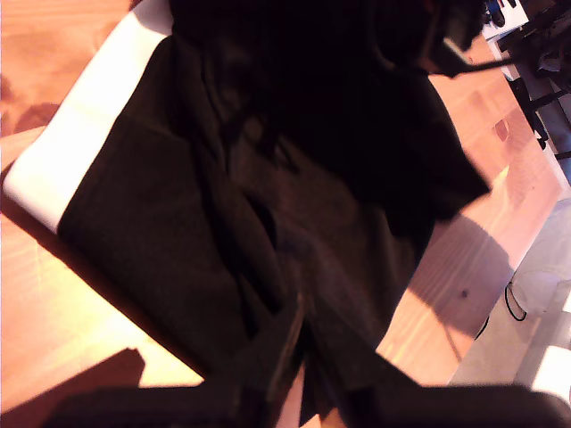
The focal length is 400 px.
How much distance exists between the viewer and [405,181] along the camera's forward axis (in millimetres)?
307

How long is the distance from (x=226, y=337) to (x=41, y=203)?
0.10 m

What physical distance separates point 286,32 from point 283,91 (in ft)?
0.13

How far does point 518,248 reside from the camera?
428 mm

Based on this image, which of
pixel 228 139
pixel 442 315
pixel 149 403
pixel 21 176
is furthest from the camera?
pixel 442 315

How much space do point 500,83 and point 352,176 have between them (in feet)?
1.13

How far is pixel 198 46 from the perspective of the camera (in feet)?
0.82

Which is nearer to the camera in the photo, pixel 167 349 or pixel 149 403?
pixel 149 403

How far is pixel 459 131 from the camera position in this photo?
1.391 feet

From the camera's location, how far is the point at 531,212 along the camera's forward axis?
46.9 centimetres

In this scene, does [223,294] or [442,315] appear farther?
[442,315]

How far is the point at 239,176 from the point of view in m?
0.24

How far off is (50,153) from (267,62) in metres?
0.15

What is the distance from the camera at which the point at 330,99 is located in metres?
0.29

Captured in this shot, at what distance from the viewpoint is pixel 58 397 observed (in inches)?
6.78

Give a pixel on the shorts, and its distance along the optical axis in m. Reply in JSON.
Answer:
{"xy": [268, 224], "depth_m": 0.240}

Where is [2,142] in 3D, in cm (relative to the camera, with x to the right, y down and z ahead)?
(-13.5, -3.7, 18.6)

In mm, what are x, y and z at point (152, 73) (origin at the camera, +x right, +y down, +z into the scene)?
(-80, -84, 228)
